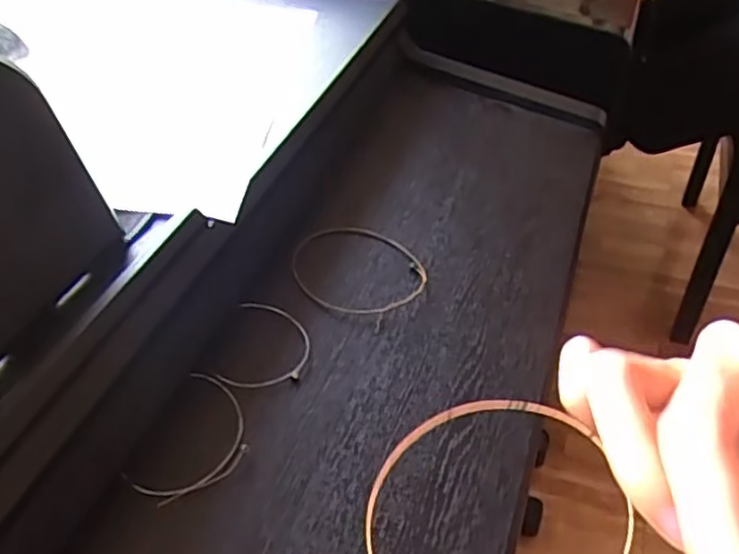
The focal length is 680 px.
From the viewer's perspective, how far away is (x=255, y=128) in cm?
85.7

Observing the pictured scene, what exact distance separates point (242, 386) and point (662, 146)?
100.3 centimetres

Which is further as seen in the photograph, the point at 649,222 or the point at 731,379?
the point at 649,222

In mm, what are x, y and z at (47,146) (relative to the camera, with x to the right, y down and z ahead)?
(-171, -70, 358)

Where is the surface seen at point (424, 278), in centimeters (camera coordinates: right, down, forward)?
(3.7, 0.1, 46.0)

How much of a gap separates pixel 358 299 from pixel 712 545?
0.971ft

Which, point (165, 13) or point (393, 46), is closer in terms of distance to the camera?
point (393, 46)

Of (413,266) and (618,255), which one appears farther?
(618,255)

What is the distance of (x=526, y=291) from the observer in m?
0.467

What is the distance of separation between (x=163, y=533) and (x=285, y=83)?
21.50 inches

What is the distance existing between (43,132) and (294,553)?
0.250m

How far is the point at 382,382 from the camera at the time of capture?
15.77 inches

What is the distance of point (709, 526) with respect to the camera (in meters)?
0.167

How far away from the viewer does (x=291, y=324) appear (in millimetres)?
420

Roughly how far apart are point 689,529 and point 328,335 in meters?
0.273

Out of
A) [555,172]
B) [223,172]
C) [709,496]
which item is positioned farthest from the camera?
[223,172]

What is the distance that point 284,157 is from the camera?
46.4 centimetres

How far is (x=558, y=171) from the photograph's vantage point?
571mm

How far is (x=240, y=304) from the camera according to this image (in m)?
0.423

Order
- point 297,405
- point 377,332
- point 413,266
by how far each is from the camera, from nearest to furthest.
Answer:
1. point 297,405
2. point 377,332
3. point 413,266

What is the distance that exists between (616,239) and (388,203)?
3.903 ft

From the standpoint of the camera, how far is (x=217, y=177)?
974mm

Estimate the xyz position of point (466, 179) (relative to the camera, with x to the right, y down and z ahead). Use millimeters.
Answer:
(77, -78, 539)
